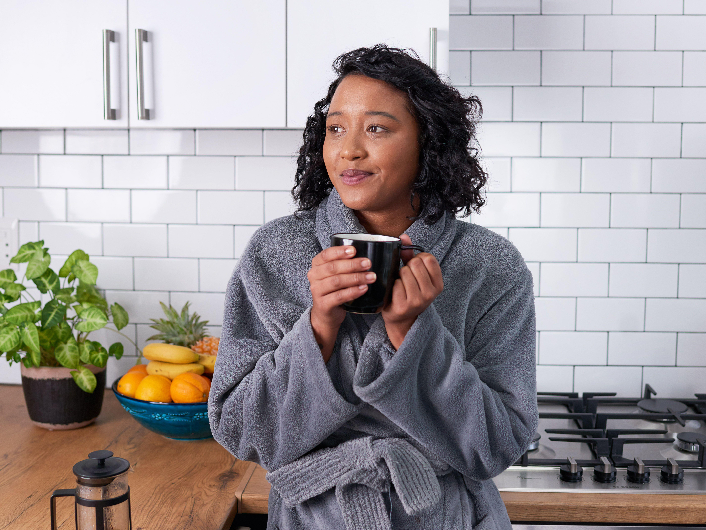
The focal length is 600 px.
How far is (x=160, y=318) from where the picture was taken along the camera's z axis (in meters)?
1.86

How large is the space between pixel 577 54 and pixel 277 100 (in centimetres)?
93

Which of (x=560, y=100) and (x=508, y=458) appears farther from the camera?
(x=560, y=100)

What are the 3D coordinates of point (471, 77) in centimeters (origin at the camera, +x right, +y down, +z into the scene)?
(35, -56, 181)

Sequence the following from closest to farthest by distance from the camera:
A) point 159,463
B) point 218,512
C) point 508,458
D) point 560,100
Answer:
point 508,458 → point 218,512 → point 159,463 → point 560,100

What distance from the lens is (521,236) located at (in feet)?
6.10

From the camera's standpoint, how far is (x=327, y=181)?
1.16 m

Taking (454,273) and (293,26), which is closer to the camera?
(454,273)

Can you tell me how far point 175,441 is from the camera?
1.55m

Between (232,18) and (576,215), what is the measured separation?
1.14 metres

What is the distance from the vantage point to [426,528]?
39.3 inches

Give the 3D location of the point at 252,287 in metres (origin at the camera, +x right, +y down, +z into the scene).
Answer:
(-0.17, 0.04, 1.03)

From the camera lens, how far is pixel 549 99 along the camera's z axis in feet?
5.96

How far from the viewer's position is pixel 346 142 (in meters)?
0.95

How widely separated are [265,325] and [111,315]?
1.09m

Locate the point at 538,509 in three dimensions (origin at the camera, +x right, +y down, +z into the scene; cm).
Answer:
(39, 52, 128)

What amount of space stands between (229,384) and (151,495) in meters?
0.45

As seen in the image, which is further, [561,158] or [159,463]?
[561,158]

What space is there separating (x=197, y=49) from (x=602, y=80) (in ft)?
3.83

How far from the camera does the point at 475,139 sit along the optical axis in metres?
1.13

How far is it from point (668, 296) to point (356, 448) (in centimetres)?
133

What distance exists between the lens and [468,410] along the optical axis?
91cm

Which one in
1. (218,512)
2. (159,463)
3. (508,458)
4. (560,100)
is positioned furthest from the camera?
(560,100)
